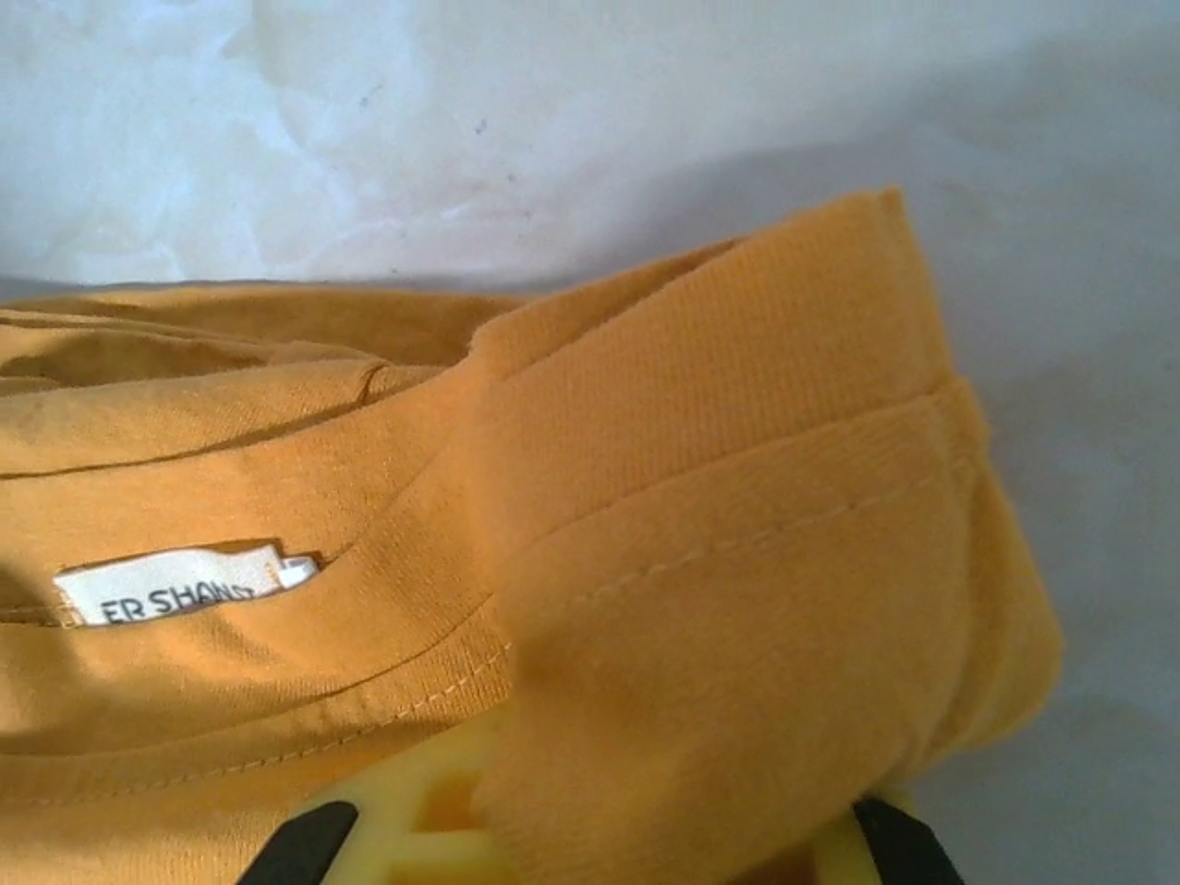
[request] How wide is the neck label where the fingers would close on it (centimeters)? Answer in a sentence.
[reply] It's about 1.0 centimeters across.
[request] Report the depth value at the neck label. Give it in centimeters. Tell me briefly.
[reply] Estimated at 11.0 centimeters.
